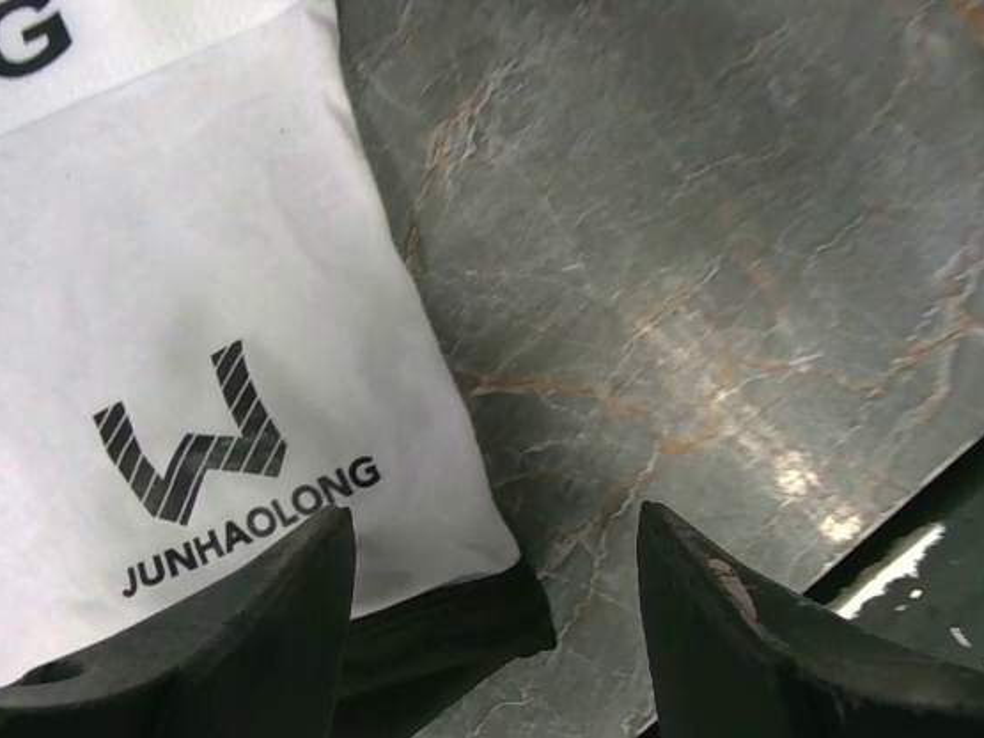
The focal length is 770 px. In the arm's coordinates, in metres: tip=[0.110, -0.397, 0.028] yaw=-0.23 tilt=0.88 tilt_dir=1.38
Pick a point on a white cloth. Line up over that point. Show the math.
White cloth: at (96, 231)
Going straight down, the gripper lands at: (496, 515)
Offset right in the picture ≈ -0.085 m
Offset up in the picture ≈ 0.061 m
Picture right, in the arm's axes = (cos(yaw), sin(yaw)) = (cos(-0.23), sin(-0.23)) = (0.974, -0.228)
Picture up, in the arm's axes = (-sin(yaw), cos(yaw)) = (0.228, 0.974)
Move = offset right × picture right + offset up × picture up = -0.085 × (0.974, -0.228) + 0.061 × (0.228, 0.974) = (-0.069, 0.079) m
Goal = tip + move = (0.110, -0.397) + (-0.069, 0.079) = (0.041, -0.318) m
Length of the move = √((-0.069)² + 0.079²) = 0.105 m
Lined up to begin with (within 0.02 m)? 0.105 ≥ 0.02, so no
